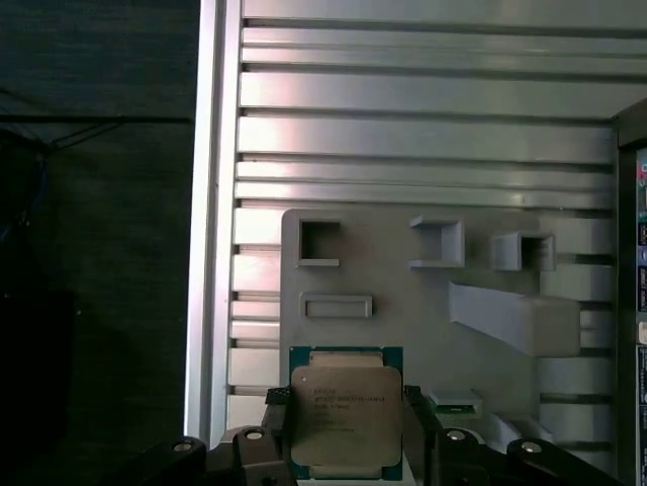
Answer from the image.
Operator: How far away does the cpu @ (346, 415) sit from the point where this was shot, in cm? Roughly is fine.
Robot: 15 centimeters
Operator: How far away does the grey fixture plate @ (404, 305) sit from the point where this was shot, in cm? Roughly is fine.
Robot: 34 centimeters
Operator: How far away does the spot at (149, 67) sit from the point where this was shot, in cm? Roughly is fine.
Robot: 122 centimeters
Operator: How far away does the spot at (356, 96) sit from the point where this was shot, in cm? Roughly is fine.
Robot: 35 centimeters
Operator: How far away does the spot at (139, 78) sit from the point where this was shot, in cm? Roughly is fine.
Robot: 122 centimeters
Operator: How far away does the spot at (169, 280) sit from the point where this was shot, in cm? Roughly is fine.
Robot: 119 centimeters
